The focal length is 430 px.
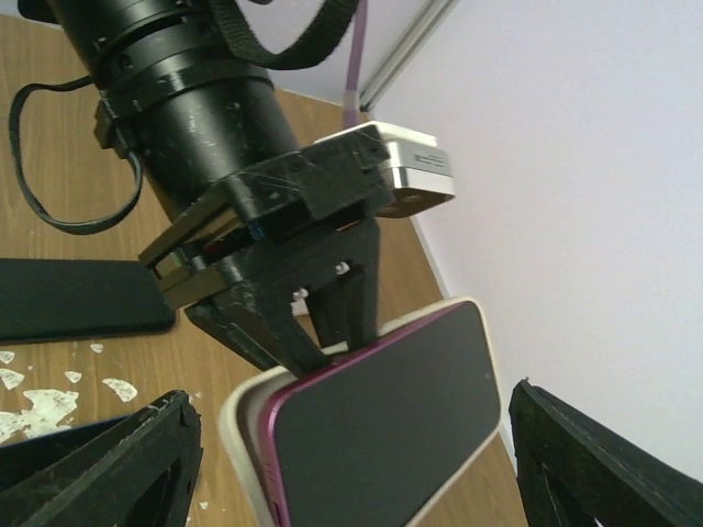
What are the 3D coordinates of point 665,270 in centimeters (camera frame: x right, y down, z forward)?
(32.3, 0.6, 44.1)

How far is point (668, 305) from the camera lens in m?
0.438

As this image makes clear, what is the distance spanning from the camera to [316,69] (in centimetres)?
71.0

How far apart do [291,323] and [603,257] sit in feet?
1.511

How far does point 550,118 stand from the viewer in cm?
53.4

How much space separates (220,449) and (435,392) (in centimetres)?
25.0

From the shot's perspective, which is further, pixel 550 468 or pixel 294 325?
pixel 294 325

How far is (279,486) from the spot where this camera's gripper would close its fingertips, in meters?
0.050

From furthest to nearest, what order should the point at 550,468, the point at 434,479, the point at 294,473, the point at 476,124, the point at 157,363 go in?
the point at 476,124
the point at 157,363
the point at 434,479
the point at 294,473
the point at 550,468

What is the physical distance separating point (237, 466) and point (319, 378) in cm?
3.9

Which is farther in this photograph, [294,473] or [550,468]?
[294,473]

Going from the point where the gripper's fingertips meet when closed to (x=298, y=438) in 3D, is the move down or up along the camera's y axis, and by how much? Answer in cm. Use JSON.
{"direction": "down", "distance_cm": 2.0}

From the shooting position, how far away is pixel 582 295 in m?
0.505

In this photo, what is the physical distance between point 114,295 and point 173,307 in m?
0.238

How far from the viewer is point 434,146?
0.200 meters

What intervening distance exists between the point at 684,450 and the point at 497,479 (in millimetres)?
197

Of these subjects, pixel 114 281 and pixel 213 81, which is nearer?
pixel 213 81

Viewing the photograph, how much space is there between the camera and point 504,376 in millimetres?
586

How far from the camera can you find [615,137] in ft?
1.561

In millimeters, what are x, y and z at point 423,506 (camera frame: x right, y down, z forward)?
(28, 97, 171)

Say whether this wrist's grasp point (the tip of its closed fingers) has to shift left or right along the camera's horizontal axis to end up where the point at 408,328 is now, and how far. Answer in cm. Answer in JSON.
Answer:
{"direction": "right", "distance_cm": 2.3}

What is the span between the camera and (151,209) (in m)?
0.436

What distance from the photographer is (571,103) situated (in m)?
0.514

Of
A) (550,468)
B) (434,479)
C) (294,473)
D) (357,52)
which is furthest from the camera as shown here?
(357,52)

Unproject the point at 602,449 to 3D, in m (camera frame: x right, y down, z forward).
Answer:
(0.037, 0.028, 0.064)

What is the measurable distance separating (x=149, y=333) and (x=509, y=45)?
568 mm

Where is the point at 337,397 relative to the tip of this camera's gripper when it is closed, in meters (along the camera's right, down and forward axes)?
(-0.006, 0.012, 0.049)
